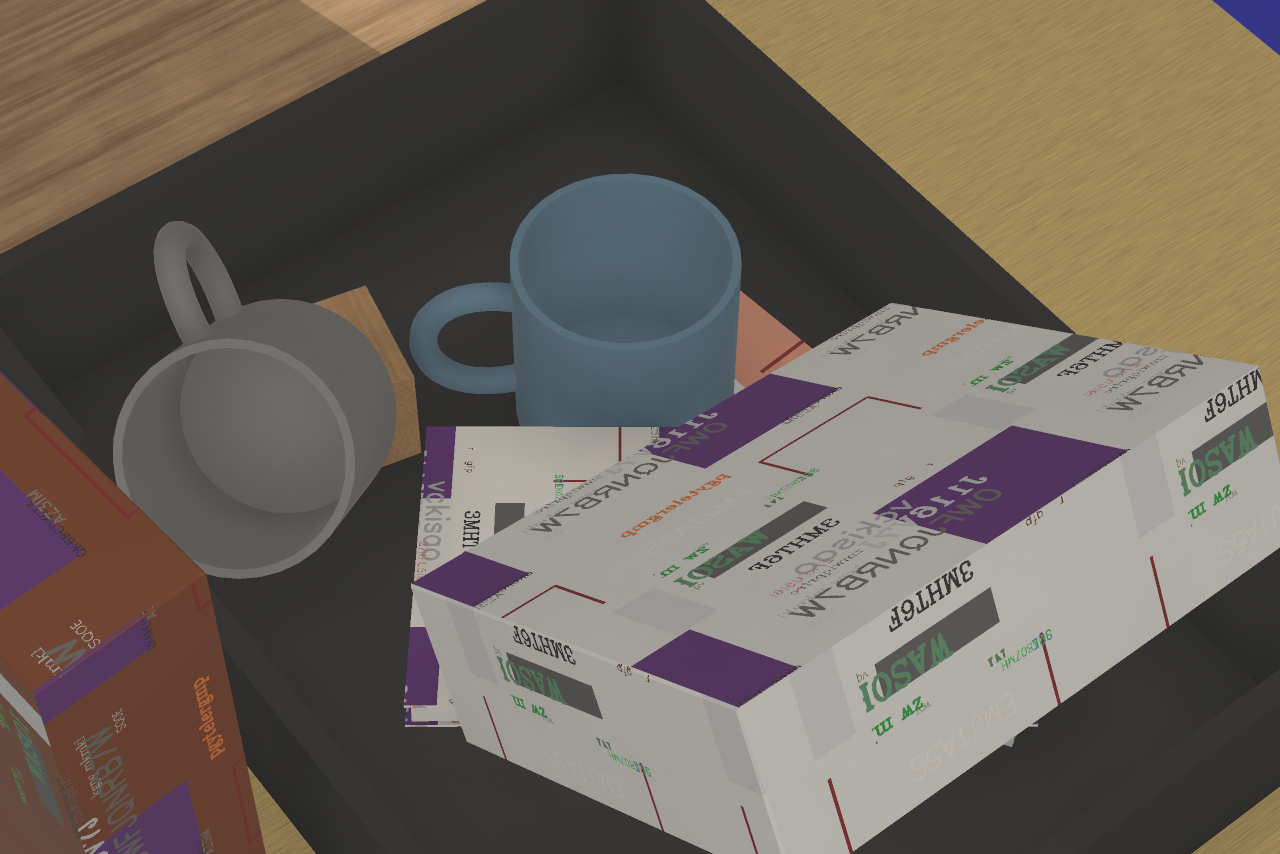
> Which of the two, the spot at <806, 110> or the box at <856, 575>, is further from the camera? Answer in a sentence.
My answer is the spot at <806, 110>.
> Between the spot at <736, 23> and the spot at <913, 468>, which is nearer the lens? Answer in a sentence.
The spot at <913, 468> is the nearer one.
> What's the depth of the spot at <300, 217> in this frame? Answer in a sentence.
I'd say 1019 mm.
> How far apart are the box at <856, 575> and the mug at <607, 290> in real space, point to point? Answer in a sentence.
I get 294 mm.
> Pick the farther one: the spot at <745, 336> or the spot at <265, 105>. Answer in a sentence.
It's the spot at <265, 105>.
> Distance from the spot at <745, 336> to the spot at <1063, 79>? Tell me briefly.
Close to 193 mm.
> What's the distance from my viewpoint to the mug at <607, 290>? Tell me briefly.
About 999 mm from the camera.
